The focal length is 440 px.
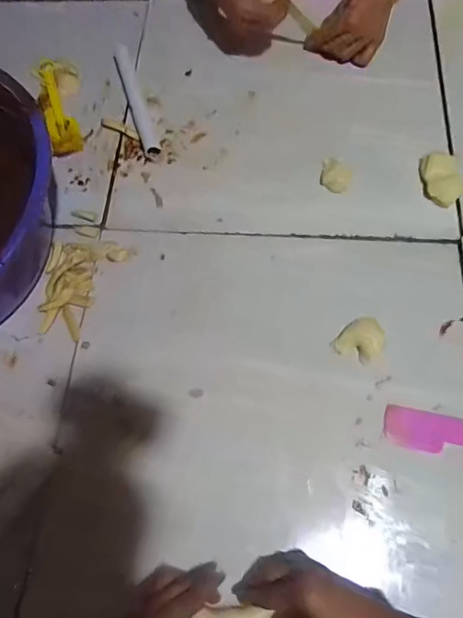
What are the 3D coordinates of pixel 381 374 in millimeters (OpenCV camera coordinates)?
(178, 78, 516)

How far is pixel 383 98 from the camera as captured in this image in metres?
0.677

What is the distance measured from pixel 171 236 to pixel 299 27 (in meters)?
0.427

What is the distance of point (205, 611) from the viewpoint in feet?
1.423

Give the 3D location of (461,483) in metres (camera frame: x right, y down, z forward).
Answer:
(0.254, 0.193, 0.481)

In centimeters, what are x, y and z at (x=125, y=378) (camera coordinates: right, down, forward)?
(-13.4, 8.7, 54.9)

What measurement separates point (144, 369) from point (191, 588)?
0.819 ft

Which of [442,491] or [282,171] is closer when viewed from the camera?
[442,491]

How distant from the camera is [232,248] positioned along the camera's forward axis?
1.927 ft

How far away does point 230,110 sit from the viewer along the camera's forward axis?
2.264 feet

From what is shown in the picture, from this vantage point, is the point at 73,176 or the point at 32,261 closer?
the point at 32,261

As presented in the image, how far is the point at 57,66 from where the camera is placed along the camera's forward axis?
2.353ft

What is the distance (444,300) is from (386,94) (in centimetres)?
34.1

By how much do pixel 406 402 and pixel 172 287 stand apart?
32.3 centimetres

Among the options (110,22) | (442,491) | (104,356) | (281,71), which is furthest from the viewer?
(110,22)

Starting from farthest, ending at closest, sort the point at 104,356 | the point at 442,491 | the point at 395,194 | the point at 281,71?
the point at 281,71 → the point at 395,194 → the point at 104,356 → the point at 442,491

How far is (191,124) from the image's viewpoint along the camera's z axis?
0.682m

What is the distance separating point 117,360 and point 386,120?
0.527 metres

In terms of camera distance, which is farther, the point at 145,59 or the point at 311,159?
the point at 145,59

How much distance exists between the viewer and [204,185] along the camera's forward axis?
0.641m

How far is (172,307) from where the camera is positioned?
1.876 ft

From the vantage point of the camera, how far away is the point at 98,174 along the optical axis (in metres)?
0.652

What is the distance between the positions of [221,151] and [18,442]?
19.21 inches
